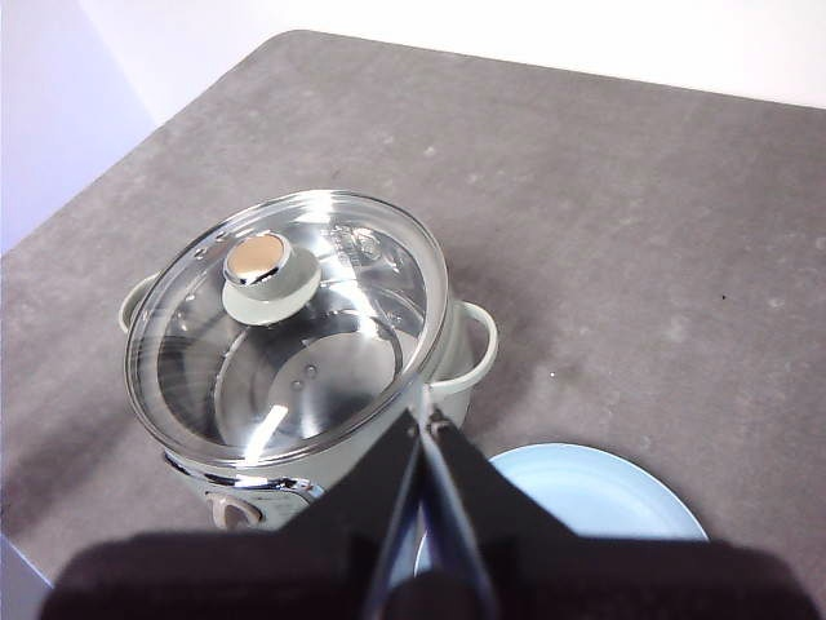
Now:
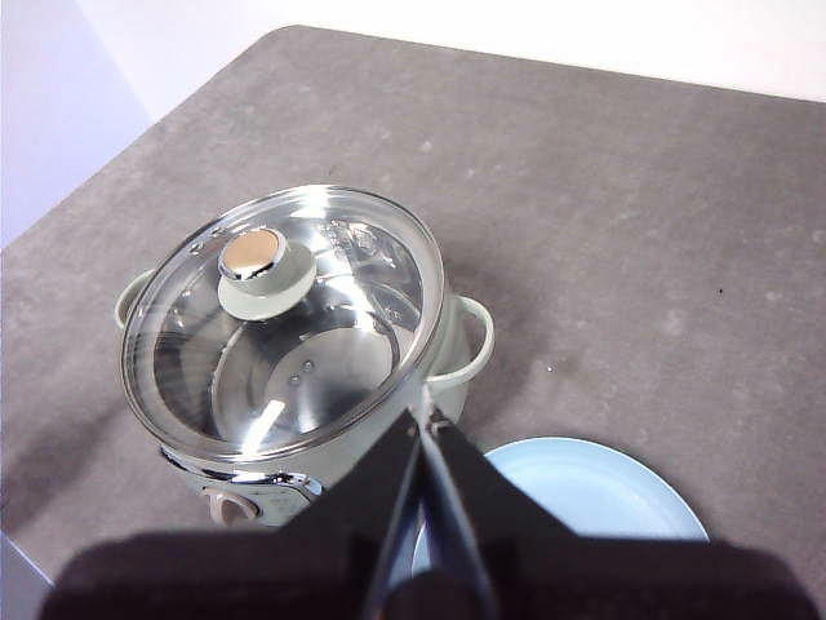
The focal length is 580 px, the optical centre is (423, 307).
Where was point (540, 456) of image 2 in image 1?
[542, 462]
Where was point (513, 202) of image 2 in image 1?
[515, 207]
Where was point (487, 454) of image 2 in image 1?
[489, 459]
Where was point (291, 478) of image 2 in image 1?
[294, 483]
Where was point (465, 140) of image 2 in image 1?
[468, 145]
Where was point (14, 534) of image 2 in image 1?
[16, 537]
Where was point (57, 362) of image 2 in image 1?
[60, 365]
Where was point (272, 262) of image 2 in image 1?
[277, 267]
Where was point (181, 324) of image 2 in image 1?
[184, 329]
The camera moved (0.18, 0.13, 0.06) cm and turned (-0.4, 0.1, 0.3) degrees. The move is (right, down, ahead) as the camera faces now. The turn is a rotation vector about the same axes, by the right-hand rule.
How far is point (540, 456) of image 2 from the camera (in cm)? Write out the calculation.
In image 1: (542, 462)
Lens distortion: small
Corrected for the turn = (542, 462) rotated by (0.4, -0.1, -0.3) degrees = (542, 457)
Shift in x = 542 − 540 = 2 px, too small to triangulate
Depth ≈ 42.1 cm
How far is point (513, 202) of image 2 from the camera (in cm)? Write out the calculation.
In image 1: (515, 207)
Lens distortion: small
Corrected for the turn = (515, 207) rotated by (0.4, -0.1, -0.3) degrees = (514, 202)
Shift in x = 514 − 513 = 1 px, too small to triangulate
Depth ≈ 58.7 cm
